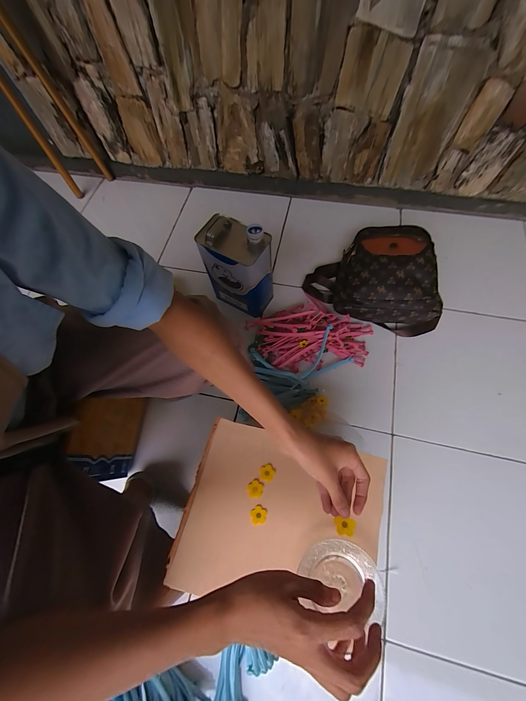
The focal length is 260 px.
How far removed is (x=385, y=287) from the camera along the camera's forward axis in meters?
0.649

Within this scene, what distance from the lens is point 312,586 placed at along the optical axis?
0.812ft

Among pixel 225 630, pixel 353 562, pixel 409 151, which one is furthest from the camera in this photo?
pixel 409 151

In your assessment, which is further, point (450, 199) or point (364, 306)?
point (450, 199)

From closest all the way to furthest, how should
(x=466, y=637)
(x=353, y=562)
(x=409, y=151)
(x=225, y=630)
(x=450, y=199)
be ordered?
(x=225, y=630) < (x=353, y=562) < (x=466, y=637) < (x=409, y=151) < (x=450, y=199)

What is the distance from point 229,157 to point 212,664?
1343 mm

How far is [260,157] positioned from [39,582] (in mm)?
1088

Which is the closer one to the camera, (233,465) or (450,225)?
(233,465)

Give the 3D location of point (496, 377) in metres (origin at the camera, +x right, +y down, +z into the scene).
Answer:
(0.606, 0.071, 0.676)

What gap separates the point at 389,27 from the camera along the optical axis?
56.6 cm

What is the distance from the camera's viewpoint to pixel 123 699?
443mm

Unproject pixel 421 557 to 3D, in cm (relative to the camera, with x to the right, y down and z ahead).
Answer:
(33.9, 44.5, 55.9)

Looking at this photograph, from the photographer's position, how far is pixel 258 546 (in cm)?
37.1

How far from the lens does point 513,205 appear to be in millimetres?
821

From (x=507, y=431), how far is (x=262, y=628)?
72.0 centimetres

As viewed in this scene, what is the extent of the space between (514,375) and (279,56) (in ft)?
3.289

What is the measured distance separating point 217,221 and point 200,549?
64.6 cm

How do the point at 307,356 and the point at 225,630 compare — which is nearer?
the point at 225,630

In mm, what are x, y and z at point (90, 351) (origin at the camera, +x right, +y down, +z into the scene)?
(-249, 1, 377)

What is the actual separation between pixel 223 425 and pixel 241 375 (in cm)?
17.3

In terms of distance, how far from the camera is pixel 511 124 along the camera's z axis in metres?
0.667

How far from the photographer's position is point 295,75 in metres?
0.690

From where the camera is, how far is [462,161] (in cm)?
75.8
